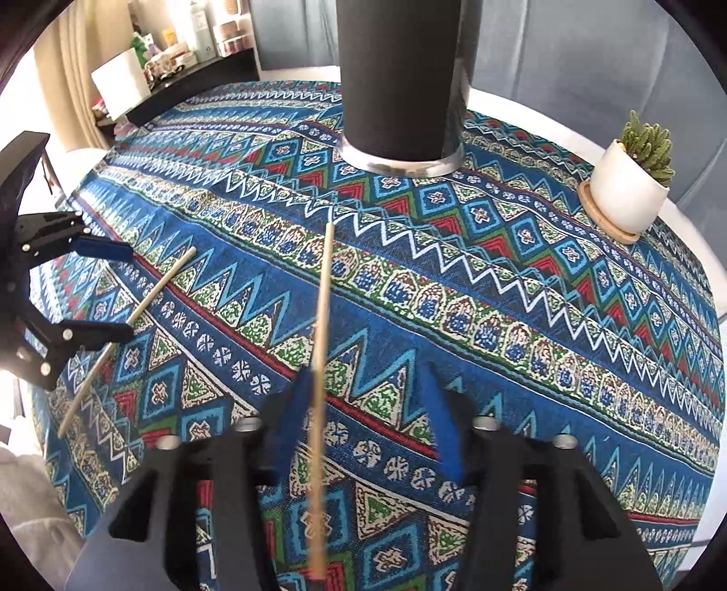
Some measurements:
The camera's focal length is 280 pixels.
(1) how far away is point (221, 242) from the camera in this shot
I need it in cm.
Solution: Roughly 17.4 cm.
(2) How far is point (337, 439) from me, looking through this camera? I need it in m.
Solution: It's 0.114 m away.
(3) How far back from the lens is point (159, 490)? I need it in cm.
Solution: 4.3 cm from the camera.
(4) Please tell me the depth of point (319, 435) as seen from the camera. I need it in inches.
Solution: Looks like 4.4 in.
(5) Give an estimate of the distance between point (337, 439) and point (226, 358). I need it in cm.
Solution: Around 7.1 cm.
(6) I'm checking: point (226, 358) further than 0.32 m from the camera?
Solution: No.
